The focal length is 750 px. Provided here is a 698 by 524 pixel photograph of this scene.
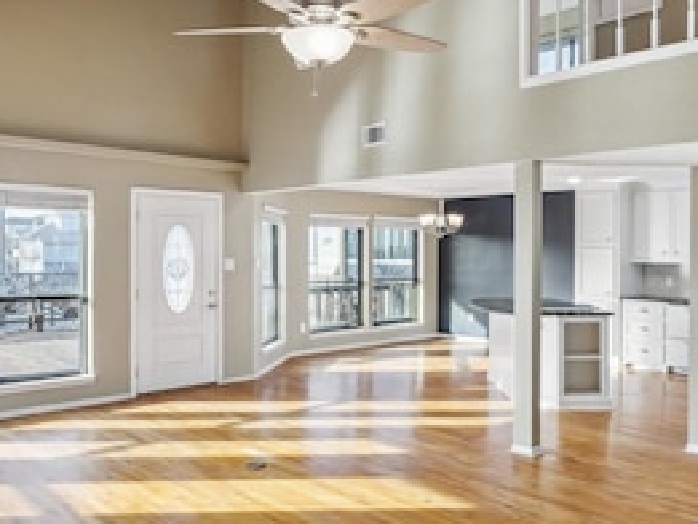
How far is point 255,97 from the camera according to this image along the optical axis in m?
8.22

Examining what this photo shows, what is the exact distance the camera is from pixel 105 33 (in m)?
7.28

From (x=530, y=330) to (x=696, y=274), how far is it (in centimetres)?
134

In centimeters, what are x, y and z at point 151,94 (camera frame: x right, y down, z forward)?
(-201, -172, 765)

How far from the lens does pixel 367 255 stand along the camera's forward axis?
37.1 feet

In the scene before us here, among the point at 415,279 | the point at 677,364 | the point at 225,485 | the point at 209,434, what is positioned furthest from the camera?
the point at 415,279

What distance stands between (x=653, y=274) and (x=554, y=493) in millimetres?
5880

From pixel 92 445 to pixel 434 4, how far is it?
14.5 ft

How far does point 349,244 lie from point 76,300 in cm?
472

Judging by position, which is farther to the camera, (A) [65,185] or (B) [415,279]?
(B) [415,279]

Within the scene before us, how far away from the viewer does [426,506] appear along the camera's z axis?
179 inches

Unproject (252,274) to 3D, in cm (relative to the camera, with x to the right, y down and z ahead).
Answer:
(-112, 13, 879)

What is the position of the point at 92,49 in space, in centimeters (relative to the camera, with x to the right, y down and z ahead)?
(-247, -206, 722)

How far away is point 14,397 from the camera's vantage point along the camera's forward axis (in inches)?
270

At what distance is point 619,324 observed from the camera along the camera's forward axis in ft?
31.6

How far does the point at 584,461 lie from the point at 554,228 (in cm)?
583

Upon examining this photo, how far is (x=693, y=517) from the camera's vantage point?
4.32 metres

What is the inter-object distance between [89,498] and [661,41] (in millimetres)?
5216

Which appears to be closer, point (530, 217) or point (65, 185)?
point (530, 217)

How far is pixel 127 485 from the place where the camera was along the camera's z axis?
4.94m

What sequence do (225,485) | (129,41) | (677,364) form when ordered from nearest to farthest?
1. (225,485)
2. (129,41)
3. (677,364)

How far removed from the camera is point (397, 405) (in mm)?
7298

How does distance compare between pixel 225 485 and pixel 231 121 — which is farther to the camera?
pixel 231 121
